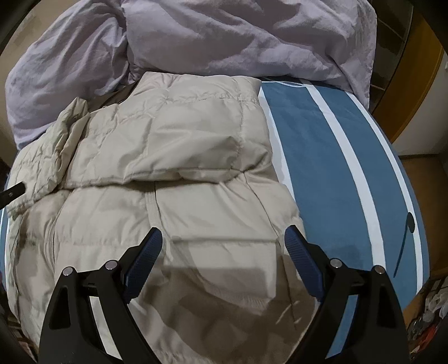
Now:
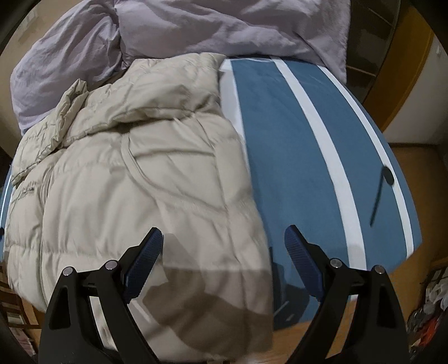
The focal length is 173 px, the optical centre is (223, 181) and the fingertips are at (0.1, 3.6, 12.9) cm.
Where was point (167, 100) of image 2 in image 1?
[211, 159]
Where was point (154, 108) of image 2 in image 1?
[193, 169]
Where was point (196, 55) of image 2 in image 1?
[231, 81]
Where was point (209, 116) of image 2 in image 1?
[263, 181]
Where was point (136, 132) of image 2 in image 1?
[166, 196]
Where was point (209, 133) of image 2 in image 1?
[271, 212]
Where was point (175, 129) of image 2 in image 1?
[224, 202]
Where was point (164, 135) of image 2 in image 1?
[209, 210]
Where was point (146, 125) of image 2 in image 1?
[180, 188]
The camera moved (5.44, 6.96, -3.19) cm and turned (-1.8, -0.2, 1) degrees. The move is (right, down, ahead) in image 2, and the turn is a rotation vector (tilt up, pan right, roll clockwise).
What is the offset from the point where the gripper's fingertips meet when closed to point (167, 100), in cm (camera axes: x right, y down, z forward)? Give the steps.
Same point in image 1: (211, 159)
Lens distortion: too large to triangulate
Depth ≈ 17.6 cm
Right of the camera ≈ -6.5 cm
Down from the camera ≈ -9.3 cm
From the fingertips = (right, down, depth) - fingertips = (-6.5, -9.3, 17.6) - (0.1, 3.6, 12.9) = (-6.6, -12.9, 4.7) cm
Between the fingers? no
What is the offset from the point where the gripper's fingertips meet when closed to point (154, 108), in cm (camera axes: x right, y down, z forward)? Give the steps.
Same point in image 1: (193, 169)
Lens distortion: too large to triangulate
Depth ≈ 17.5 cm
Right of the camera ≈ -7.9 cm
Down from the camera ≈ -8.4 cm
From the fingertips = (right, down, depth) - fingertips = (-7.9, -8.4, 17.5) - (0.1, 3.6, 12.9) = (-8.0, -12.0, 4.6) cm
Between the fingers? no
